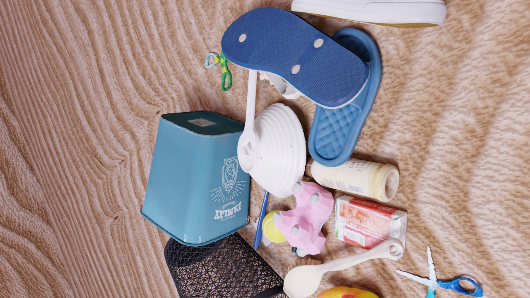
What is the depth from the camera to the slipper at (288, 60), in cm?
59.1
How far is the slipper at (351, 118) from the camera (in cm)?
57.5
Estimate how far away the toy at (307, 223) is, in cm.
66.3
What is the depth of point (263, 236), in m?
0.802
